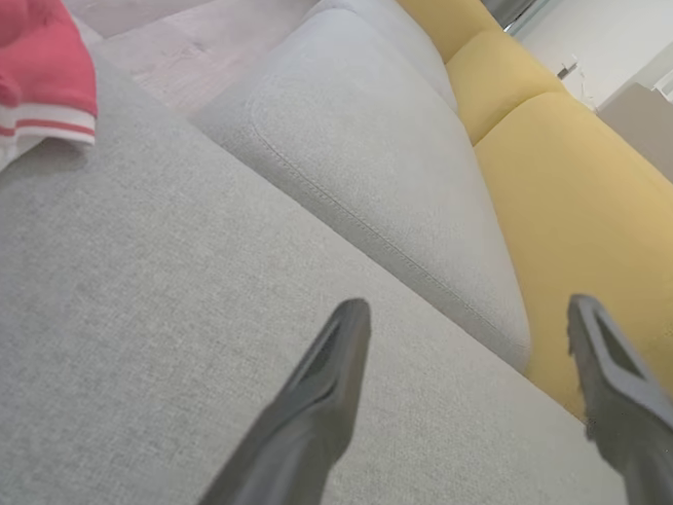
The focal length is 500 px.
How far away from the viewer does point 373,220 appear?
2.096 ft

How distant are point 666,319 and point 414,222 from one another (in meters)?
0.40

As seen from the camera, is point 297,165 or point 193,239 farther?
point 297,165

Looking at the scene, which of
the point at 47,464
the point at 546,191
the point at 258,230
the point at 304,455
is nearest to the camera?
the point at 304,455

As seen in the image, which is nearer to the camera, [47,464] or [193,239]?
[47,464]

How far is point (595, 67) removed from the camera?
199.2 centimetres

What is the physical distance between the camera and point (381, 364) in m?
0.36

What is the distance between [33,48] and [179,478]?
0.21m

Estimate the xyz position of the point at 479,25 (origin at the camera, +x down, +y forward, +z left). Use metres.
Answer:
(-1.222, 2.611, -0.751)

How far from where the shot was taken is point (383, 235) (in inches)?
25.21

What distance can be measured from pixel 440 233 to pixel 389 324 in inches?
13.00

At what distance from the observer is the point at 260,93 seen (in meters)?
0.68

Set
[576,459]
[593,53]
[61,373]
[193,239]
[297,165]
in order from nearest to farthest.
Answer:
[61,373] → [193,239] → [576,459] → [297,165] → [593,53]

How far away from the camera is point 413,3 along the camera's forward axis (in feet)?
8.68

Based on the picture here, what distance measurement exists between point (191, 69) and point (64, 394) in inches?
51.81

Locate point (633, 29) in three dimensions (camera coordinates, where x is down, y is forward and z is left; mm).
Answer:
(-970, 1929, -1247)

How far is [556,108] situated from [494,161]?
0.24m

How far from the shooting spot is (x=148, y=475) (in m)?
0.22

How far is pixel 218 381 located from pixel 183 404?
2.3 centimetres

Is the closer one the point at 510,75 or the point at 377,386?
the point at 377,386

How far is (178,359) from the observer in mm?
263

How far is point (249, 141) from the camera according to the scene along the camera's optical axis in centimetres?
60.7

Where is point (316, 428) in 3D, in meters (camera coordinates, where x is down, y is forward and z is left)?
(0.027, 0.079, 0.003)
